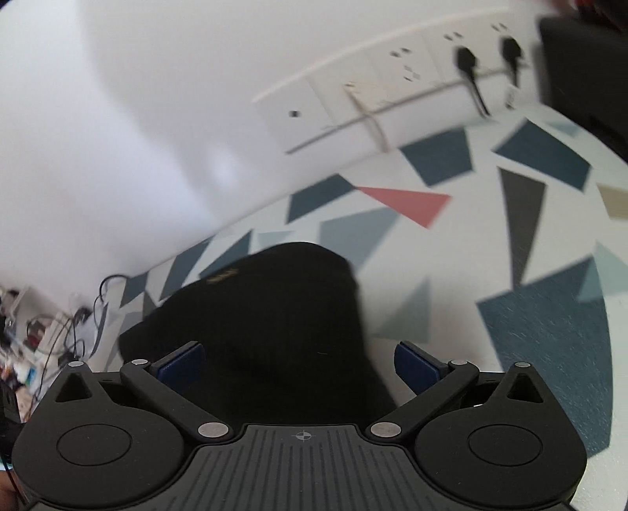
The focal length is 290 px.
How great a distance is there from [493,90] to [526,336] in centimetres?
34.1

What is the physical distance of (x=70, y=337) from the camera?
659mm

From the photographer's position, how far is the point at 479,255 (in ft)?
0.68

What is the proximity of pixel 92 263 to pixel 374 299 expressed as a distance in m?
0.65

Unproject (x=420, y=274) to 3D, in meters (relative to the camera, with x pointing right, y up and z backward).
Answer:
(0.102, -0.002, -0.232)

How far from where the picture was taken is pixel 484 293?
0.18 meters

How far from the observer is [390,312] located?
0.741 feet

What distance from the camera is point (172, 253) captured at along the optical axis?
545 mm

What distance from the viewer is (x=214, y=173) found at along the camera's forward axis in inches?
16.43

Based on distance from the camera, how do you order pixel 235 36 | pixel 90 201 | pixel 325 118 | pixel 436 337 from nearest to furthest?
pixel 436 337
pixel 235 36
pixel 325 118
pixel 90 201

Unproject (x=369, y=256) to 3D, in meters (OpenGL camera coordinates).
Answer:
(0.068, 0.015, -0.275)

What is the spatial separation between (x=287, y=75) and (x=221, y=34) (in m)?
0.10

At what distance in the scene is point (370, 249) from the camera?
281 mm

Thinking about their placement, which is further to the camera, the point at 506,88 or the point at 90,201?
the point at 90,201

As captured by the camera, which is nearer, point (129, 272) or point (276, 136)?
point (276, 136)

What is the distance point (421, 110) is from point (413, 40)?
9.9 cm

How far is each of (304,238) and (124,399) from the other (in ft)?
0.96

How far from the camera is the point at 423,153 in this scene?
329mm

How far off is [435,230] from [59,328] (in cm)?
102.7

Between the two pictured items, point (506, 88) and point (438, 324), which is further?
point (506, 88)

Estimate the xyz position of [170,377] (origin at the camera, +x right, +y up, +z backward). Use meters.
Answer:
(-0.046, -0.038, -0.094)

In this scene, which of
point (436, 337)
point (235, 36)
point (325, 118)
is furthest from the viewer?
point (325, 118)

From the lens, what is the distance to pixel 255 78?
311mm
